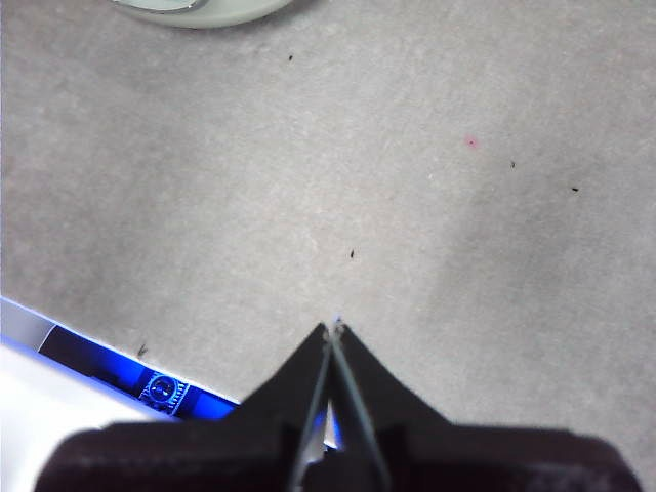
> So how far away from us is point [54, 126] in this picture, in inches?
14 in.
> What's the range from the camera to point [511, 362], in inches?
14 in.
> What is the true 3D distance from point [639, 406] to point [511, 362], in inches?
4 in.
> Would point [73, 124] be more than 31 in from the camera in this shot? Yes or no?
No.
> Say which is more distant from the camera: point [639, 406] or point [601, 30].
Point [601, 30].
